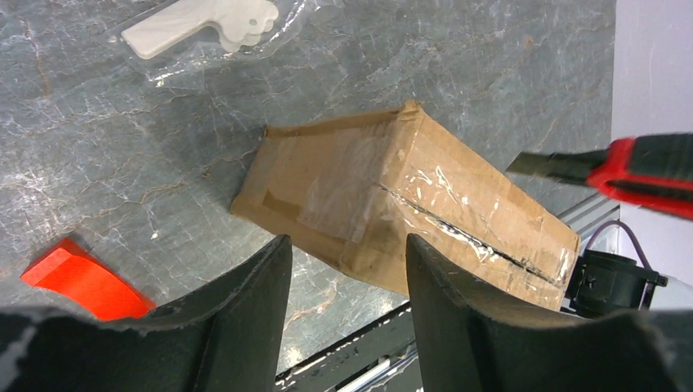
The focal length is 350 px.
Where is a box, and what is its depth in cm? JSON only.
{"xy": [364, 179], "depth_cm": 15.3}
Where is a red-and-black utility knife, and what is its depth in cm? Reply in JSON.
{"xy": [638, 171], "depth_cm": 10.1}
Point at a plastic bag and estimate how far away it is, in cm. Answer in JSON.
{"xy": [189, 36], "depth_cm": 24.4}
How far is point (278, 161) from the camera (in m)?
0.240
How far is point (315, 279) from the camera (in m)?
0.329
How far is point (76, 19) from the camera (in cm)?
21.1
